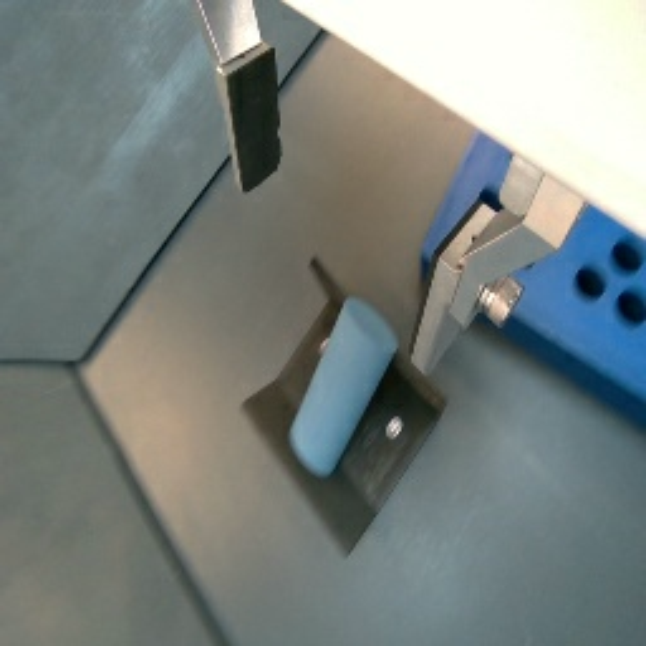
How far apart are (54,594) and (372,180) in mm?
370

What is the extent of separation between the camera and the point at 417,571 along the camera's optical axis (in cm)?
29.9

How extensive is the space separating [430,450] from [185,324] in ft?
0.808

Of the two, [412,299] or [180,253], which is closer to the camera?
[412,299]

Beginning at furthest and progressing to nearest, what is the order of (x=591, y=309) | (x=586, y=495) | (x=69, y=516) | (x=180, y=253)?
(x=180, y=253) → (x=69, y=516) → (x=586, y=495) → (x=591, y=309)

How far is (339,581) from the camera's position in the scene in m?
0.311

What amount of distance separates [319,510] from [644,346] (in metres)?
0.230

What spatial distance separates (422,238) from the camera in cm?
34.9

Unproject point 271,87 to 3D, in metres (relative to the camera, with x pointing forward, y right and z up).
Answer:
(0.141, -0.016, 0.064)

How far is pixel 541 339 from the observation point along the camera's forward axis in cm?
27.3

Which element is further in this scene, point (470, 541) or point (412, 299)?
point (412, 299)

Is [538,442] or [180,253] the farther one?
[180,253]

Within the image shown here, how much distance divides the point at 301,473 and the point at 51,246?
0.969 ft

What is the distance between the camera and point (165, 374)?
0.387m

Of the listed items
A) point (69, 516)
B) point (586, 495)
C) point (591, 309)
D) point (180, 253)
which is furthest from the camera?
point (180, 253)

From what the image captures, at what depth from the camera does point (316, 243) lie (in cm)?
37.4

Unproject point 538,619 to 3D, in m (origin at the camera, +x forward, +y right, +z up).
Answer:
(0.274, 0.157, -0.157)

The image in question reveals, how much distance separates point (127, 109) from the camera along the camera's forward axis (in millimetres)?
376

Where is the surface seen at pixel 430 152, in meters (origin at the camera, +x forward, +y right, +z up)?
(0.363, 0.106, 0.118)

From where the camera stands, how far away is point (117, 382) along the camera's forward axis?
0.399 metres

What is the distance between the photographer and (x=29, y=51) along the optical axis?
1.134 ft

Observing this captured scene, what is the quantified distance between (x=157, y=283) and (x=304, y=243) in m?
0.159

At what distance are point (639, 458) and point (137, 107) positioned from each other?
1.555 ft
